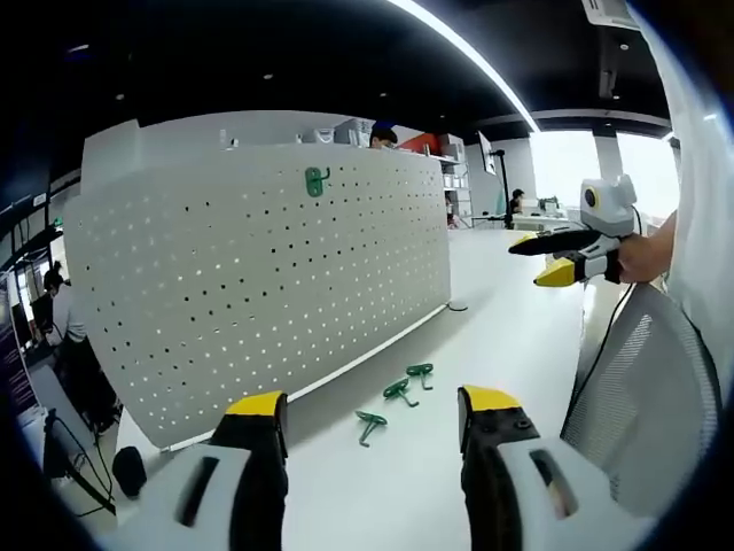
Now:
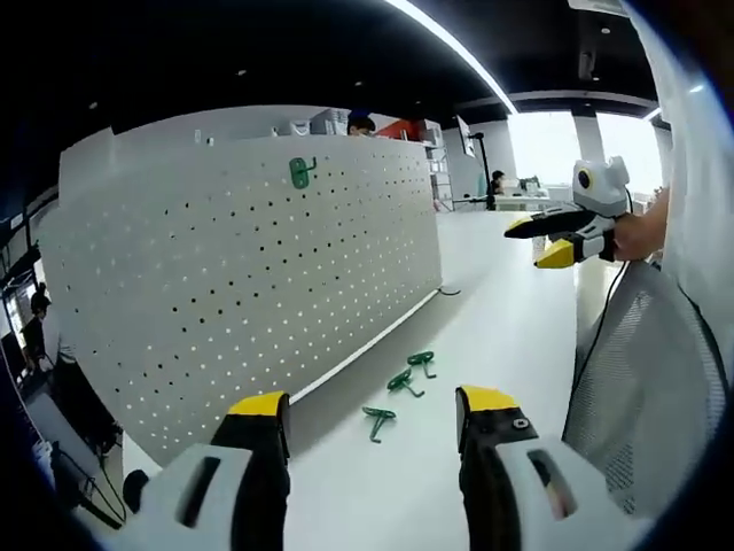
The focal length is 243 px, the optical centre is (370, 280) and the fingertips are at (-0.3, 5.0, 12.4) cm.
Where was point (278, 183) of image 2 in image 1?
[293, 189]
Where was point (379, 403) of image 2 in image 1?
[374, 409]
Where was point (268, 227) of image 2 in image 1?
[281, 231]
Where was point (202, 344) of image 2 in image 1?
[208, 335]
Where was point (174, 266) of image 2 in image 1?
[190, 260]
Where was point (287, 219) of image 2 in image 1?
[299, 225]
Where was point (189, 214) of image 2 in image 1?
[208, 212]
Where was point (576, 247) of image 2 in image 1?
[577, 266]
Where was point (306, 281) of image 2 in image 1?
[314, 285]
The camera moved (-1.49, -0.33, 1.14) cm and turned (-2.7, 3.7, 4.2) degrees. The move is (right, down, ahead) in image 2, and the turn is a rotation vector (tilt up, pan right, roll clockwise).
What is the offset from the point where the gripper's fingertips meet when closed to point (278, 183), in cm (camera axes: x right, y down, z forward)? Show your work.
Same point in image 1: (293, 189)
Lens distortion: too large to triangulate
Depth ≈ 27.8 cm
Right of the camera ≈ -11.9 cm
Down from the camera ≈ -12.5 cm
From the fingertips = (right, down, depth) - fingertips = (-11.9, -12.5, 27.8) - (-0.3, 5.0, 12.4) = (-11.6, -17.5, 15.4) cm
Would closing now pinch that exact spot? no
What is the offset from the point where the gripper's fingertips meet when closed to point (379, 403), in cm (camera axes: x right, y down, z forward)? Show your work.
Same point in image 1: (374, 409)
Lens distortion: small
With the camera's turn undone = (374, 409) rotated by (2.7, -3.7, -4.2) degrees = (367, 395)
Parallax in x = 367 - 379 = -12 px
Pixels from centre = 367 - 370 = -3 px
Depth = (focal length · move right - pixels from centre · move ahead) / parallax = (243 · (-1.49) - (-3) · 1.14) / (-12) = (-362.07 - (-3.42)) / (-12) = -358.65 / (-12) = 29.9 cm
Right of the camera ≈ 1.2 cm
Down from the camera ≈ 16.6 cm
From the fingertips = (right, down, depth) - fingertips = (1.2, 16.6, 29.9) - (-0.3, 5.0, 12.4) = (1.5, 11.6, 17.5) cm
Would closing now pinch that exact spot? no
